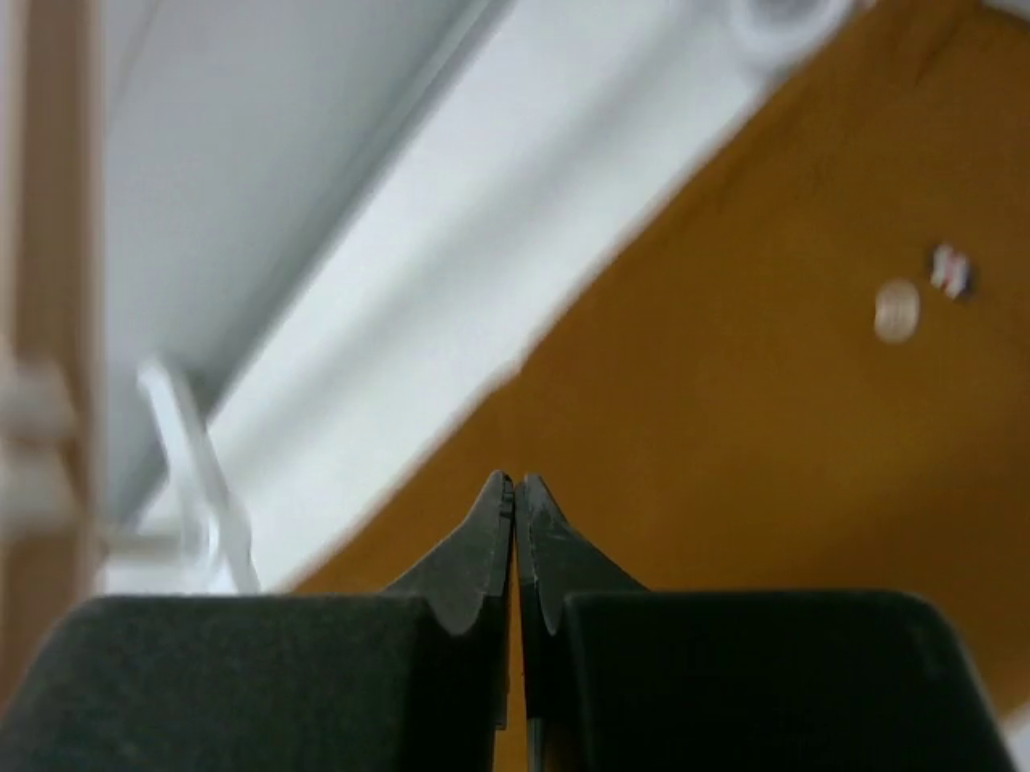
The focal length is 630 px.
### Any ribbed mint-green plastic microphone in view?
No

